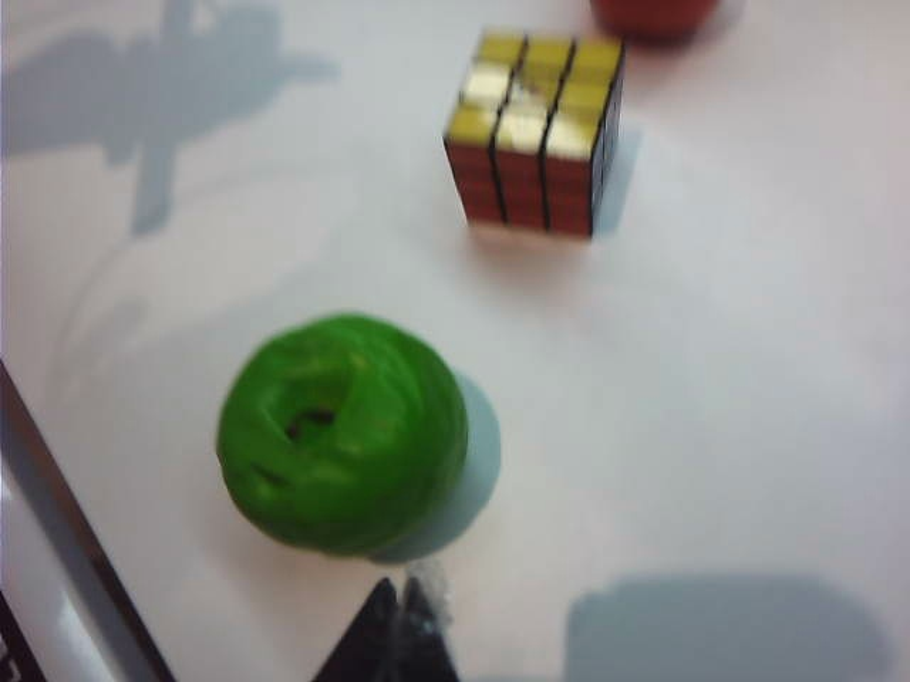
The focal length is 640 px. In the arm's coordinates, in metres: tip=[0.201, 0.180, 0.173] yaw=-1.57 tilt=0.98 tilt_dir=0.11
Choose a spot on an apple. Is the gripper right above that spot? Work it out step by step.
Apple: pixel (341, 435)
Where the gripper would land: (504, 616)
Error right in the picture ≈ -0.041 m
Error up in the picture ≈ 0.046 m
Picture right, in the arm's axes = (cos(yaw), sin(yaw)) = (cos(-1.57), sin(-1.57)) = (0.001, -1.000)
Picture up, in the arm's axes = (-sin(yaw), cos(yaw)) = (1.000, 0.001)
Move = error right · picture right + error up · picture up = -0.041 · (0.001, -1.000) + 0.046 · (1.000, 0.001) = (0.046, 0.041) m
Goal = tip + move = (0.201, 0.180) + (0.046, 0.041) = (0.247, 0.221) m
Length of the move = √(0.046² + 0.041²) = 0.062 m
Lined up (within 0.02 m)? 0.062 ≥ 0.02, so no
